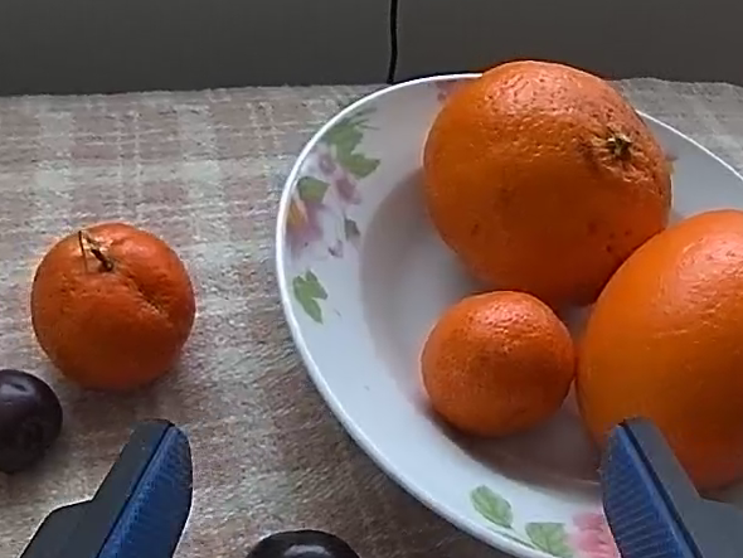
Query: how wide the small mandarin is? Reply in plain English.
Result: Width-wise, the small mandarin comes in at 0.038 m.
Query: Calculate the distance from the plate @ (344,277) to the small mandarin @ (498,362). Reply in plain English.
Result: The plate and the small mandarin sit about 0.049 m from each other.
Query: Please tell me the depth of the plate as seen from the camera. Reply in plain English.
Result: The plate lies at roughly 0.203 m from the camera.
